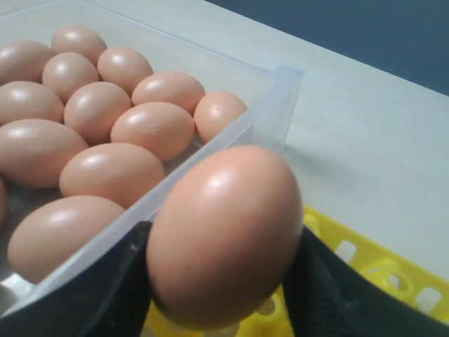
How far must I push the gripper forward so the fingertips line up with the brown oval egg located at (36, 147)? 3.8 in
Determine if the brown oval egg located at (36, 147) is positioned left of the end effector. Yes
